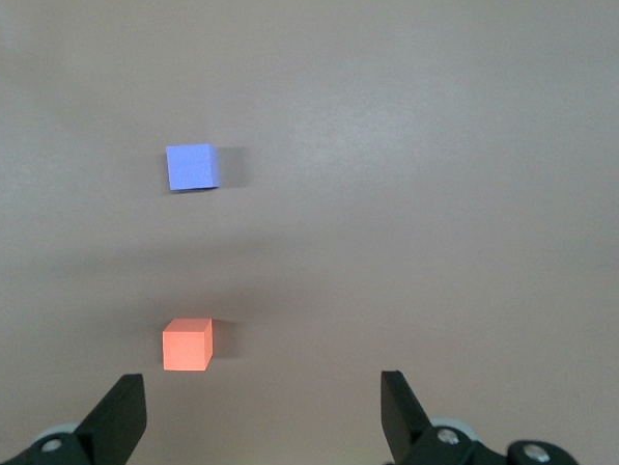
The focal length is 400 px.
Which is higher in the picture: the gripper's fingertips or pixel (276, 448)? The gripper's fingertips.
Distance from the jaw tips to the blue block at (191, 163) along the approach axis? 0.403m.
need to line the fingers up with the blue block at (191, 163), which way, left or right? Left.
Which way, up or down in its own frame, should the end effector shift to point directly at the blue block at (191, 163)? Up.
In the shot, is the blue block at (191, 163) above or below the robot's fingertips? Above.
